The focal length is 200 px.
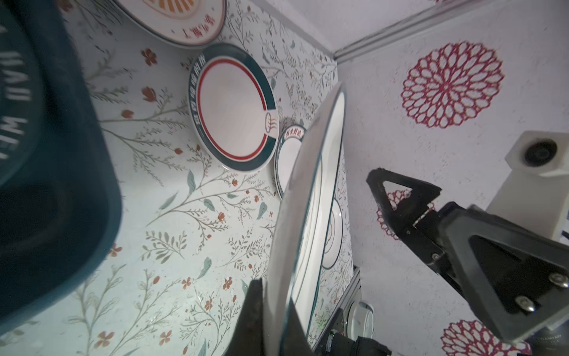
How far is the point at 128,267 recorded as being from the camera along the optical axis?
20.3 cm

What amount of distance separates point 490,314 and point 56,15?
313 millimetres

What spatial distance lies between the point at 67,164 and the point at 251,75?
0.27m

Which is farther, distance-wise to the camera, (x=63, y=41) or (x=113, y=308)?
(x=113, y=308)

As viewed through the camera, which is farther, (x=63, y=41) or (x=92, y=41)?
(x=92, y=41)

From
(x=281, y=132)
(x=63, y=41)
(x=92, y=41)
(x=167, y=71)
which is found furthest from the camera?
(x=281, y=132)

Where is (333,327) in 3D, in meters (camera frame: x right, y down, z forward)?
(0.184, 0.397, 0.555)

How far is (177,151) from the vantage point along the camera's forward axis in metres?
0.24

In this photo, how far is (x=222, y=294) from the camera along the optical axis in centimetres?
28.8

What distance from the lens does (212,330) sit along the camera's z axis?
0.901 ft

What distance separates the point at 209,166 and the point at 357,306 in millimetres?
726

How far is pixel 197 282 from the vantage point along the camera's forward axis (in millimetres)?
261

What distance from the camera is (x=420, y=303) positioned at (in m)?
0.68

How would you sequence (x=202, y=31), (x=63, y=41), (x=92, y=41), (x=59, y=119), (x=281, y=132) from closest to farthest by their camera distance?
(x=63, y=41), (x=59, y=119), (x=92, y=41), (x=202, y=31), (x=281, y=132)

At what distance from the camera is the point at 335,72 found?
655mm

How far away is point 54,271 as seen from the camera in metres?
0.13

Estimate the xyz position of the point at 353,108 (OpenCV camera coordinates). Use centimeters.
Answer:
(30.9, -23.0, 71.7)

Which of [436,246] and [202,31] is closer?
[436,246]

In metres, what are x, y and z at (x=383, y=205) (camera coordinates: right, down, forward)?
(0.131, 0.031, 0.225)

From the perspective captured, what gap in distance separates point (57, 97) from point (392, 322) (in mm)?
1030

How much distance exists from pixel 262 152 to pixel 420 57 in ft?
1.94

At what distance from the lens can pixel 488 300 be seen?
0.12 metres

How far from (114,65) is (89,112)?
0.342 ft
